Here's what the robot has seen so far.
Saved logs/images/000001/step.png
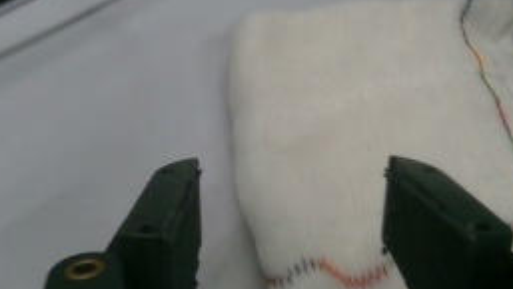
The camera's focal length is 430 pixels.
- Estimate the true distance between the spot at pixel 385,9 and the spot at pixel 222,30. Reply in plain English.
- Measured point to point, the spot at pixel 385,9 and the spot at pixel 222,30 are 0.076 m apart.
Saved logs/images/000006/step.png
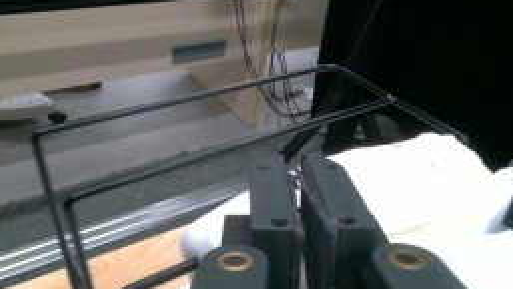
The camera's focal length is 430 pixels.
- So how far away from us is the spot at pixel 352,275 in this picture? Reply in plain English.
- The camera sees the spot at pixel 352,275 at a depth of 0.078 m.
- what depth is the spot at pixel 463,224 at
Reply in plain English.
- The spot at pixel 463,224 sits 0.168 m from the camera.
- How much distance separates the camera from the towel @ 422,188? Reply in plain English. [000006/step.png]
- The towel @ 422,188 has a depth from the camera of 0.177 m.
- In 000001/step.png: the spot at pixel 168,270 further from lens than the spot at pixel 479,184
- Nope.
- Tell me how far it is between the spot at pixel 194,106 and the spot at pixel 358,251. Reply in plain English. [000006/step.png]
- The distance of the spot at pixel 194,106 from the spot at pixel 358,251 is about 1.927 m.
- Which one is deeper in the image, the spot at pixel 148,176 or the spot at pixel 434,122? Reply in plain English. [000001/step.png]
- Comparing the spot at pixel 148,176 and the spot at pixel 434,122, the more distant object is the spot at pixel 434,122.
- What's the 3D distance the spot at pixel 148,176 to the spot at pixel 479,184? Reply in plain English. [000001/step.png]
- From the spot at pixel 148,176 to the spot at pixel 479,184 it is 0.127 m.
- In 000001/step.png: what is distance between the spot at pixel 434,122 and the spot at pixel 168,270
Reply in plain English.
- distance from the spot at pixel 434,122 to the spot at pixel 168,270 is roughly 0.150 m
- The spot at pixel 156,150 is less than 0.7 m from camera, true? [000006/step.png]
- Nope.
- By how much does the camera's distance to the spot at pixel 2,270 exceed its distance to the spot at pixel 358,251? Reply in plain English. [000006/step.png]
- Relative to the spot at pixel 358,251, the spot at pixel 2,270 is further back by 1.062 m.
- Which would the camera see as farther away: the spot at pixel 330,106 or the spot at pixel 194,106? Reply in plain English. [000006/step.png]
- Of the spot at pixel 330,106 and the spot at pixel 194,106, the one sitting further away is the spot at pixel 194,106.
